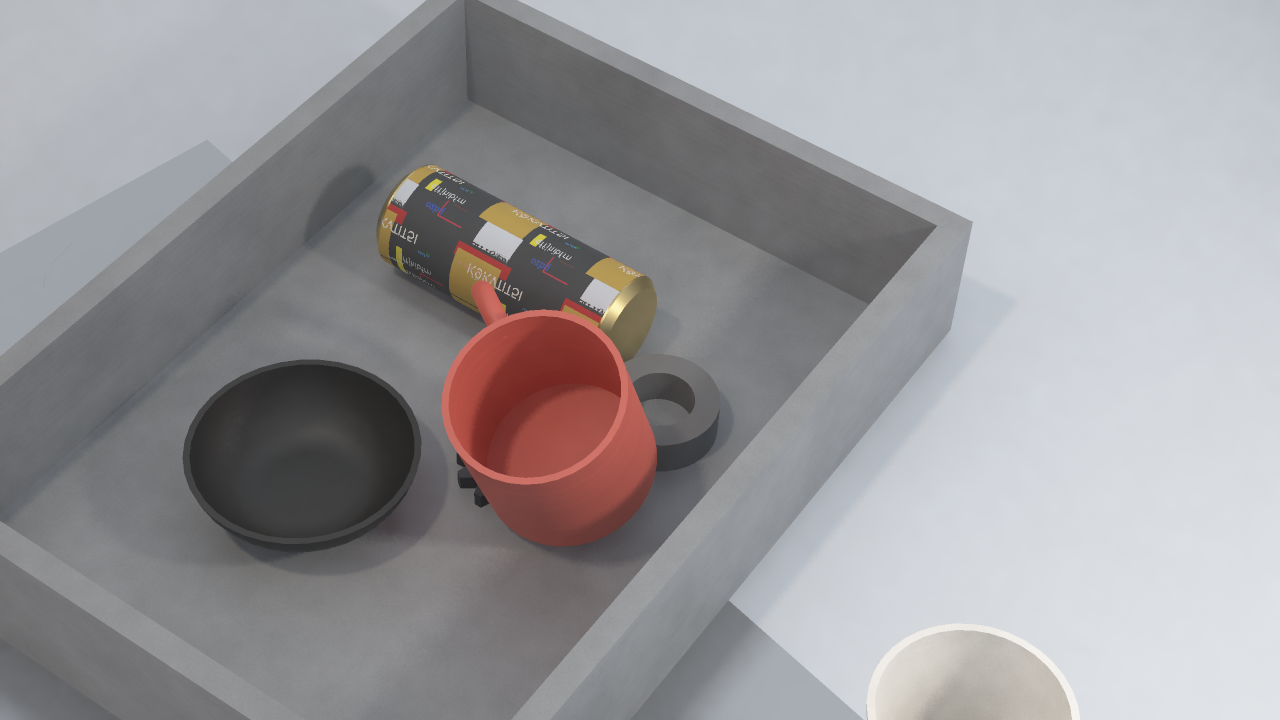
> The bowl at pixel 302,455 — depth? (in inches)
40.9
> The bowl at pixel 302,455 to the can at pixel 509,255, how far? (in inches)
5.3
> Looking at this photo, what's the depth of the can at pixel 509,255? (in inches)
41.8
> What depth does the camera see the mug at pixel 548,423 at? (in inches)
40.4
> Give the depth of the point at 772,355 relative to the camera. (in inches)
43.1
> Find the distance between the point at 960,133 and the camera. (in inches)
47.6
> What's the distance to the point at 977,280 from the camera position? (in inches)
44.8
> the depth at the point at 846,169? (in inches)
42.4
